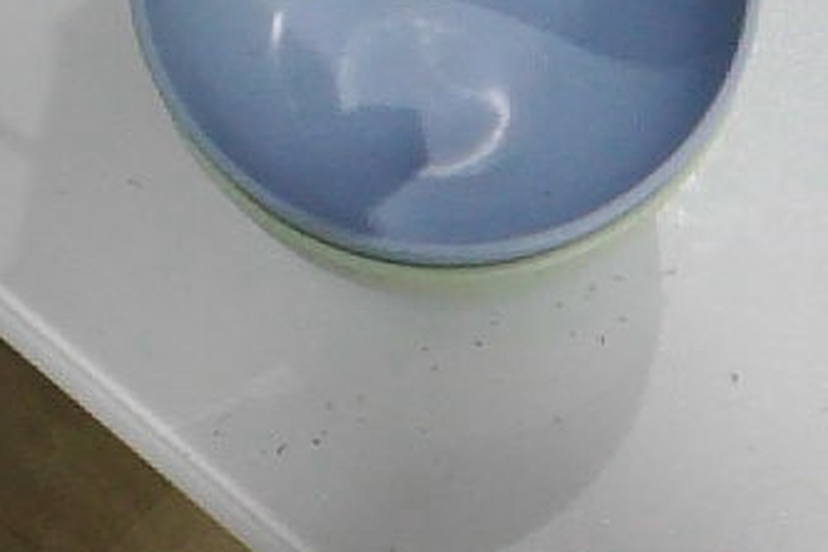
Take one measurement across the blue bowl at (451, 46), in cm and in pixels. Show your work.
Physical span ≈ 12.8 cm
Edges: (142, 49), (737, 49)
Span in the image = 737 - 142 = 595 px
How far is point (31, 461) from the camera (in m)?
1.210
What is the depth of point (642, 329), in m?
0.322
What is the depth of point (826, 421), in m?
0.314
